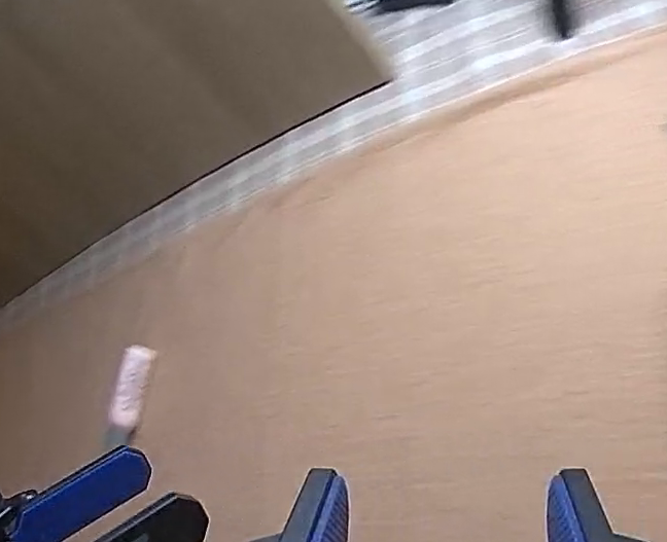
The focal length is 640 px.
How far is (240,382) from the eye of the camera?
34.4cm

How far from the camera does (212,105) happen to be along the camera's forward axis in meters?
0.422

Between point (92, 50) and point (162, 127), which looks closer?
point (92, 50)

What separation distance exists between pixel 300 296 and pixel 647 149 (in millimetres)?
191

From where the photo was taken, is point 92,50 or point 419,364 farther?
point 92,50

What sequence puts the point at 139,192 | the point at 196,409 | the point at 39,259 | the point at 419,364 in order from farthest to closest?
the point at 39,259
the point at 139,192
the point at 196,409
the point at 419,364

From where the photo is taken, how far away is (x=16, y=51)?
40.2cm

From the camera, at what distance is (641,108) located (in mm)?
260

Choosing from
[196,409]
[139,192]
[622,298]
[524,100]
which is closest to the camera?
[622,298]

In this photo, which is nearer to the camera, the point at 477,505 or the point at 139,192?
the point at 477,505

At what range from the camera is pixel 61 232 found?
1.800 ft

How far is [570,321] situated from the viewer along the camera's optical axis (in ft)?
0.779

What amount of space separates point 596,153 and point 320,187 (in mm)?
165

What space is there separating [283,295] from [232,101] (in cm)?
14.9

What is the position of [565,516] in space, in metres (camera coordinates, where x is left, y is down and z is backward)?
(-0.037, 0.041, -0.094)

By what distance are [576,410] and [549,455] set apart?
2.0 centimetres

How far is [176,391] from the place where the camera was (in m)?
0.376

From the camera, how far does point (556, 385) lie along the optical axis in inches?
9.02

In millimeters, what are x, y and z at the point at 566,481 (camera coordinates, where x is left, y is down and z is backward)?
(-41, 38, -104)

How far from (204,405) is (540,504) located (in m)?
0.207

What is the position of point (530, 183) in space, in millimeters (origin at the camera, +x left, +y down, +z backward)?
(-89, -41, -280)

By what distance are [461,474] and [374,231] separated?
5.42 inches

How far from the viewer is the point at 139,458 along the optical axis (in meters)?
0.206
